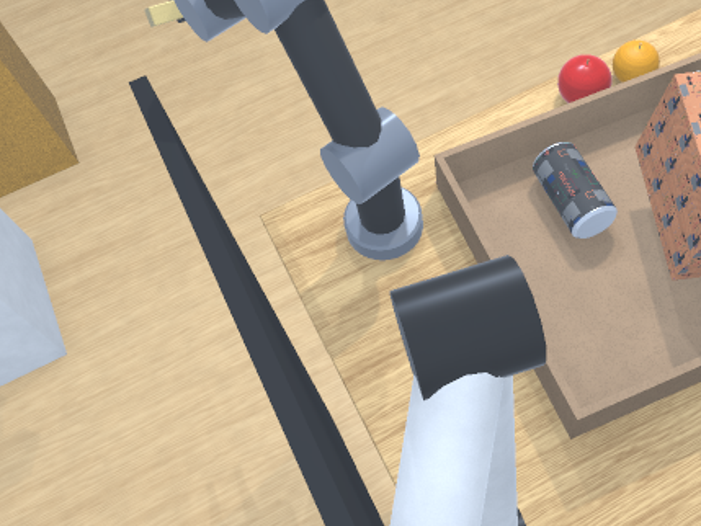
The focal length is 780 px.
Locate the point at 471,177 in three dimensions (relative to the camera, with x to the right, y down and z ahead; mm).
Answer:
(173, -123, 1099)

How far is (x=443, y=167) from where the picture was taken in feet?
3.376

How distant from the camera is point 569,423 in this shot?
0.883 metres

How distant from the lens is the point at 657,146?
91.9 centimetres

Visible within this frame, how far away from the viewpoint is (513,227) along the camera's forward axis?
3.449ft

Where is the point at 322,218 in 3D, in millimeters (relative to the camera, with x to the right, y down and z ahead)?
(-39, -64, 1108)

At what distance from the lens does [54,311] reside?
2.193 metres

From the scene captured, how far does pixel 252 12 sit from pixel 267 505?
52.27 inches

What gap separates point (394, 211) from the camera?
3.293 feet

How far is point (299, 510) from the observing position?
1.830 m

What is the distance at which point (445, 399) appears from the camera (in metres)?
0.371

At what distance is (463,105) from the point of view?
2.335 metres

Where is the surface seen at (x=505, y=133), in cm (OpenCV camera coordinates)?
(21.1, -17.7, 104.1)
